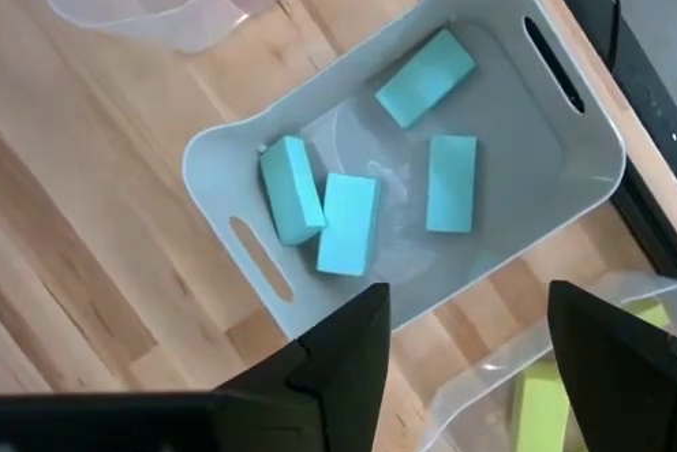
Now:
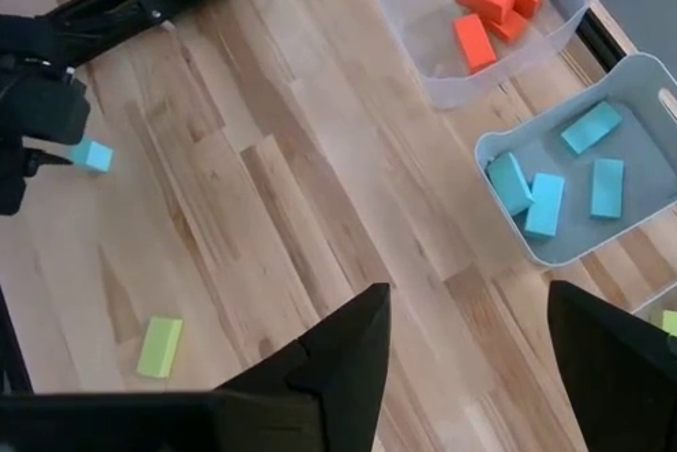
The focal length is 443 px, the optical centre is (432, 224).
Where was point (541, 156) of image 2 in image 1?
[352, 129]
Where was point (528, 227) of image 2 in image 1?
[321, 264]
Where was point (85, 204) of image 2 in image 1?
out of view
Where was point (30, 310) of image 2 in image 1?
out of view
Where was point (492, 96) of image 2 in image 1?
[266, 24]
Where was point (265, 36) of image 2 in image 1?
out of view
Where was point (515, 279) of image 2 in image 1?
hidden
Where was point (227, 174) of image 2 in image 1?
out of view
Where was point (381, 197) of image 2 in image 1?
[112, 209]
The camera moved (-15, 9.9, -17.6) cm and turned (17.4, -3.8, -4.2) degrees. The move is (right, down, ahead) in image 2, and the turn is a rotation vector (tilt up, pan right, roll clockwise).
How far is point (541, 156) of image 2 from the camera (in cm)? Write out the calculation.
Same point in image 1: (352, 129)
Lens distortion: small
With the camera's turn undone = (352, 129) rotated by (-17.4, 3.8, 4.2) degrees = (386, 261)
Parallax in x = 386 - 541 = -155 px
Pixels from centre = 386 - 432 = -46 px
Depth = (focal length · move right - pixels from centre · move ahead) / parallax = (443 · (-15) - (-46) · (-17.6)) / (-155) = (-6645 - 809.6) / (-155) = -7454.6 / (-155) = 48.1 cm
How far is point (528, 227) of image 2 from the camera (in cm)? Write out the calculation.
Same point in image 1: (321, 264)
Lens distortion: small
With the camera's turn undone = (321, 264) rotated by (-17.4, 3.8, 4.2) degrees = (337, 398)
Parallax in x = 337 - 528 = -191 px
Pixels from centre = 337 - 432 = -95 px
Depth = (focal length · move right - pixels from centre · move ahead) / parallax = (443 · (-15) - (-95) · (-17.6)) / (-191) = (-6645 - 1672) / (-191) = -8317 / (-191) = 43.5 cm
